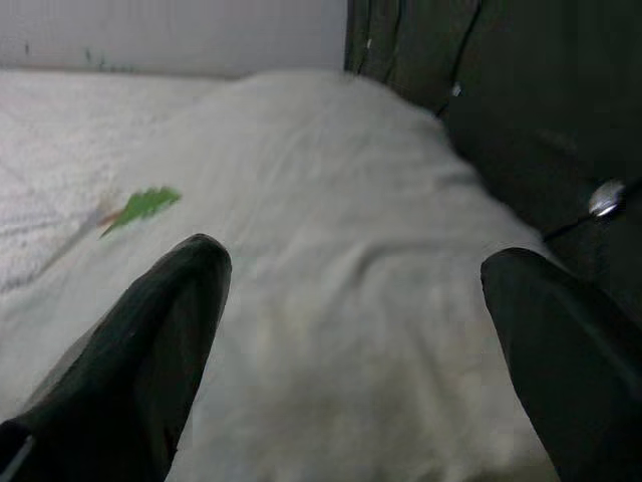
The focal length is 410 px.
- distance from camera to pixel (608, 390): 0.062 m
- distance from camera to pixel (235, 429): 0.153 m
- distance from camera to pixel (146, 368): 0.061 m
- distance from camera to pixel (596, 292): 0.074 m
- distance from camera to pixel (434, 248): 0.195 m
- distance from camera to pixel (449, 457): 0.148 m
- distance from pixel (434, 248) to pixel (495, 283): 0.095 m
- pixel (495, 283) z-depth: 0.100 m
